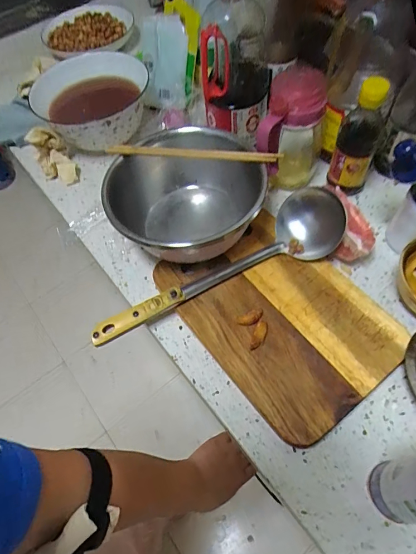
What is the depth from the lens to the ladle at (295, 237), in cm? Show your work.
Edge pixels: (97, 347), (331, 190)
Actual size across the view ≈ 35.8 cm
Apparent size = √((331 − 97)² + (347 − 190)²) = 282 px
Focal length ≈ 370 px
Depth = focal length × actual size ÷ apparent size = 370 × 35.8 ÷ 282 = 47.0 cm
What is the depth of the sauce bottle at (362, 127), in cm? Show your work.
Edge pixels: (382, 76), (340, 188)
Actual size across the view ≈ 16.3 cm
Apparent size = √((382 − 340)² + (188 − 76)²) = 120 px
Depth = focal length × actual size ÷ apparent size = 370 × 16.3 ÷ 120 = 50.3 cm
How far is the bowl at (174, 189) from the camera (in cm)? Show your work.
Edge pixels: (100, 194), (266, 194)
Actual size across the view ≈ 22.8 cm
Apparent size = 266 − 100 = 166 px
Depth = focal length × actual size ÷ apparent size = 370 × 22.8 ÷ 166 = 50.8 cm
